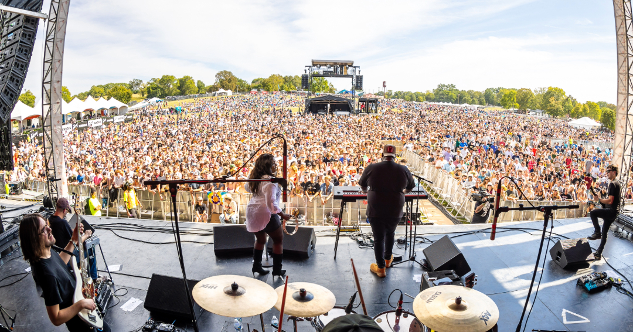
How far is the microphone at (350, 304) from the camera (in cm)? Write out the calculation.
Edges: (354, 292), (349, 313)
Actual size parallel to the image plane ≈ 14.9 cm
Apparent size = sqrt((354 - 349)^2 + (313 - 292)^2) = 22 px
Focal length ≈ 360 px
Distance from the camera = focal length * actual size / apparent size = 360 * 14.9 / 22 = 243.8 cm
